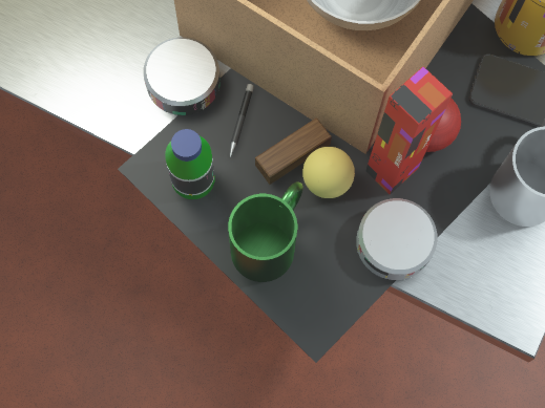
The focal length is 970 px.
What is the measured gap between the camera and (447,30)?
1104mm

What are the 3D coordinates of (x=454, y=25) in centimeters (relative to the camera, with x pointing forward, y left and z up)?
(113.0, -21.4, 21.1)

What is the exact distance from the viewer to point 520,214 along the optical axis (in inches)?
40.82

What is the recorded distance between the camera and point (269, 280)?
104.2 centimetres

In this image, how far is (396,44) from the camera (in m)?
1.132

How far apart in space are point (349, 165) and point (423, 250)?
0.397 feet

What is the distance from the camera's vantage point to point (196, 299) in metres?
1.752

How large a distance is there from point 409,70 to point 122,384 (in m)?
0.929

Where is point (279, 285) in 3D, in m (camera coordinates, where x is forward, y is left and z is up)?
(1.045, -0.008, -0.088)

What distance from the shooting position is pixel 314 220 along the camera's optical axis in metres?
1.068

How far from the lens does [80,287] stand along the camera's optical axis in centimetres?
175.5

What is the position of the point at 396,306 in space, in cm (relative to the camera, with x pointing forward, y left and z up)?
(175.2, -22.6, -18.7)

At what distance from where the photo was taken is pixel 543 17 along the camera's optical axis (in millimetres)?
1042

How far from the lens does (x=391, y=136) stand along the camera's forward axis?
0.955 meters
